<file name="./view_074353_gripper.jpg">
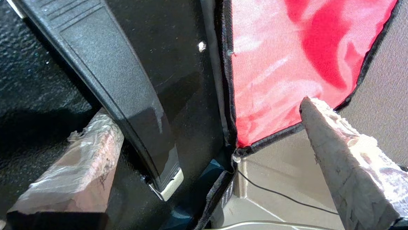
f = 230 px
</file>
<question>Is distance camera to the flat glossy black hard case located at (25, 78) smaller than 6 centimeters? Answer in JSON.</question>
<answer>{"result": false}</answer>
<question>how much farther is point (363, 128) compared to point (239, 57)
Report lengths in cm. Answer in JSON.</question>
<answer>{"result_cm": 12.2}</answer>
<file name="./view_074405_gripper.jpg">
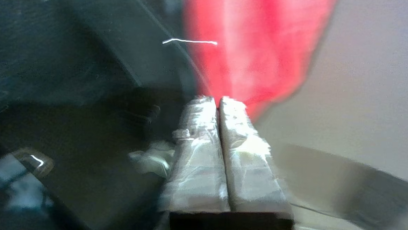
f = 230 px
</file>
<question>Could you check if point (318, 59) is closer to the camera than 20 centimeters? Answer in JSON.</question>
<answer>{"result": false}</answer>
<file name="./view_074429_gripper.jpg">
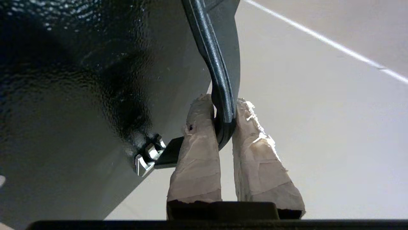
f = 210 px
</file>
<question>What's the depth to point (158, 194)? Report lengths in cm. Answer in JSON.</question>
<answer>{"result_cm": 43.3}</answer>
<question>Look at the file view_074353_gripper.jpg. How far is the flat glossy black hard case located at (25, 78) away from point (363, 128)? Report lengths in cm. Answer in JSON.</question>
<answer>{"result_cm": 39.0}</answer>
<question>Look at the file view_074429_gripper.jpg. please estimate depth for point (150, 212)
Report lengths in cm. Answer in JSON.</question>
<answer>{"result_cm": 43.4}</answer>
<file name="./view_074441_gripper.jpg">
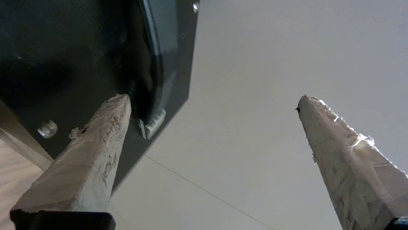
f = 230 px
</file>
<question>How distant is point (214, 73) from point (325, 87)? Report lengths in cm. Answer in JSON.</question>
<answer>{"result_cm": 20.0}</answer>
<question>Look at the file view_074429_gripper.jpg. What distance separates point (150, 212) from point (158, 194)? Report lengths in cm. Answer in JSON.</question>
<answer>{"result_cm": 4.1}</answer>
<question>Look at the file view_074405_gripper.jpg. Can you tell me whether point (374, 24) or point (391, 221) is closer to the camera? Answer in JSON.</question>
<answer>{"result": "point (374, 24)"}</answer>
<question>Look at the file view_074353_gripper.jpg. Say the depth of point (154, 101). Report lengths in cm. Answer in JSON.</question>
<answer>{"result_cm": 12.2}</answer>
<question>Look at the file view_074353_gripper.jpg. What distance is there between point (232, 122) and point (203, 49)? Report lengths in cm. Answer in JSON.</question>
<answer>{"result_cm": 9.8}</answer>
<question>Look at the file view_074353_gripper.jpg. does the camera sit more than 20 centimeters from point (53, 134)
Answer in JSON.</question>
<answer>{"result": false}</answer>
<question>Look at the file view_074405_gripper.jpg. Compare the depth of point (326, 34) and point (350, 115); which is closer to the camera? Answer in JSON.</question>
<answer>{"result": "point (326, 34)"}</answer>
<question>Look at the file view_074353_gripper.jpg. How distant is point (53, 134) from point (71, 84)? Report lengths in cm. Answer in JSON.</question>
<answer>{"result_cm": 2.7}</answer>
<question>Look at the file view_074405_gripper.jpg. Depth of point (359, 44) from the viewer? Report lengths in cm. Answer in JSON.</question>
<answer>{"result_cm": 28.0}</answer>
